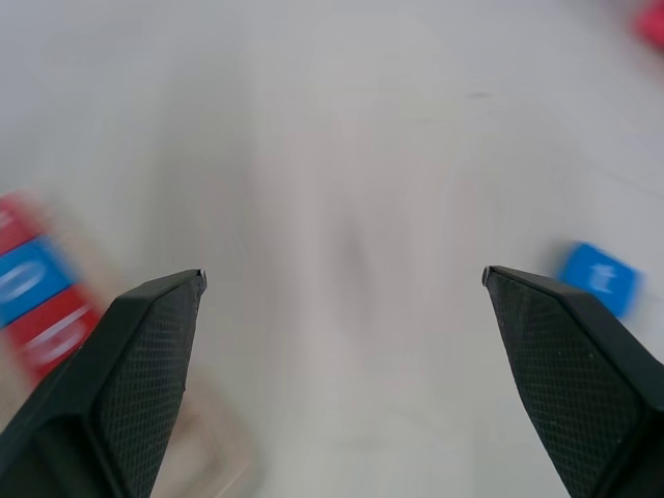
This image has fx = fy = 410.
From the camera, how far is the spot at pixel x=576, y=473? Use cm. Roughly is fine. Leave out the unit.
7

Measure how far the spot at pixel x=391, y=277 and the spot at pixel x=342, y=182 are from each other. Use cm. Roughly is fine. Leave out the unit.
6

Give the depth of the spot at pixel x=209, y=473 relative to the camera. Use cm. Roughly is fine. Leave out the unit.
15

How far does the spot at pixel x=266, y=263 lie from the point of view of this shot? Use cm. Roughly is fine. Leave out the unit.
19

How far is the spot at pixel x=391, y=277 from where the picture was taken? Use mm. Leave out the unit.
193

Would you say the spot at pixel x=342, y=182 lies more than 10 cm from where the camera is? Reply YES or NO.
YES.

